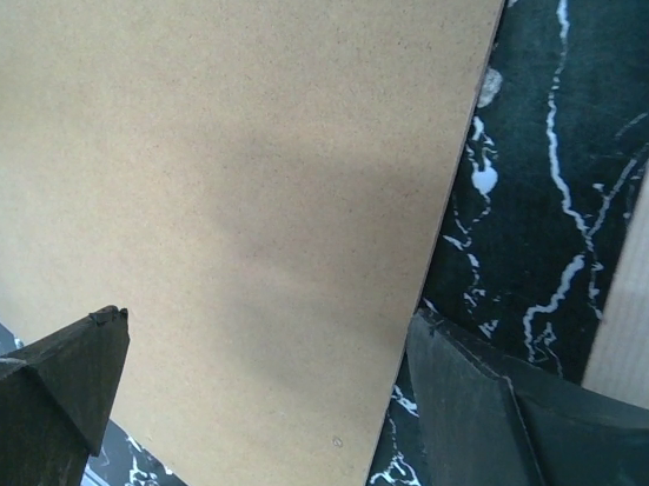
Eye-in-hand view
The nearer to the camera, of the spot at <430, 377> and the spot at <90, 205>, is the spot at <430, 377>.
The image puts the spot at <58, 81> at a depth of 21.6 cm.
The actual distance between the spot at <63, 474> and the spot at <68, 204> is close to 17.9 cm.
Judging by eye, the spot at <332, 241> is 16.1 cm from the camera.
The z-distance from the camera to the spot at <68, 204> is 24.9 cm.
